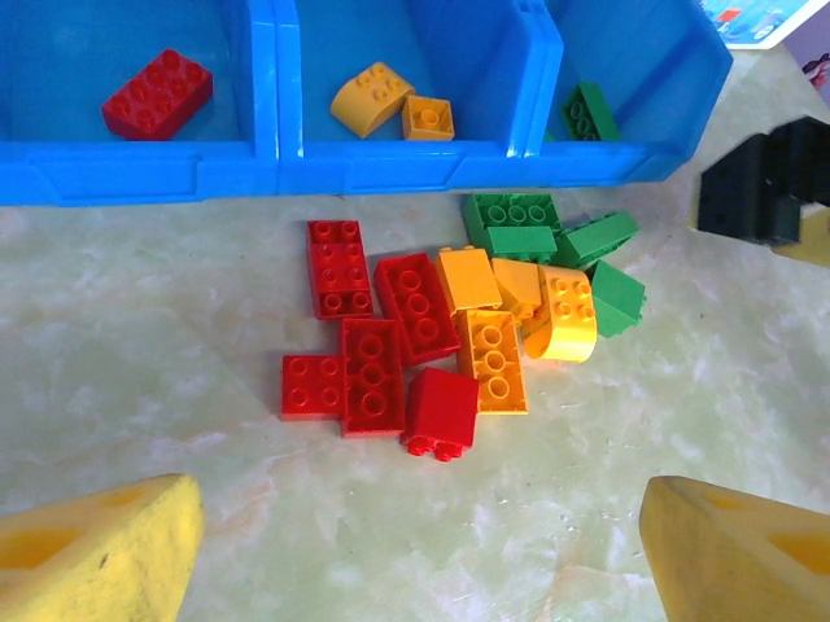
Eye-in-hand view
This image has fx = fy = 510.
**Question:** Would the fingers be to the right of the blue tray near (x=506, y=58) in this picture? Return a boolean.
**Answer:** false

**Question:** Based on this camera view, which vertical direction (down or up) decreases the gripper's distance from the blue tray near (x=506, y=58)?
**Answer:** up

**Question:** To close up the space between the gripper and the green brick near (x=617, y=292), which way should the gripper move sideways?
**Answer:** right

